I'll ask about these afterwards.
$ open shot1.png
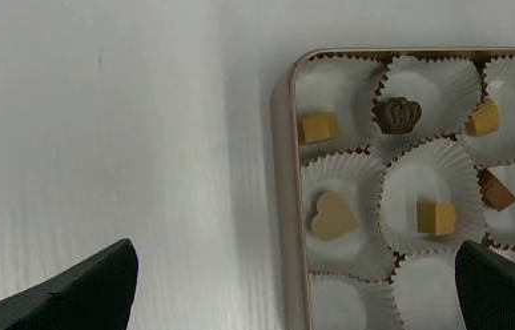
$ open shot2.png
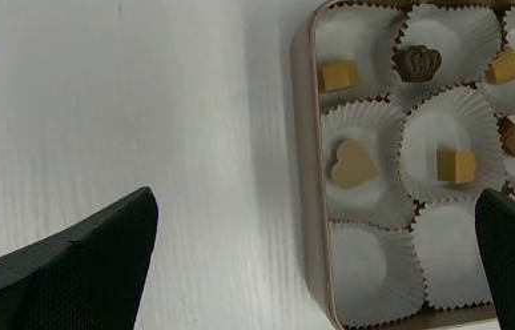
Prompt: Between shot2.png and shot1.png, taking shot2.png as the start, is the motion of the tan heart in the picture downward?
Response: yes

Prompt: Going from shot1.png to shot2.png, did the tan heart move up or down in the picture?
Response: up

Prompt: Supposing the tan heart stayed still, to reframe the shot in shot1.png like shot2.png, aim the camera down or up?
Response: down

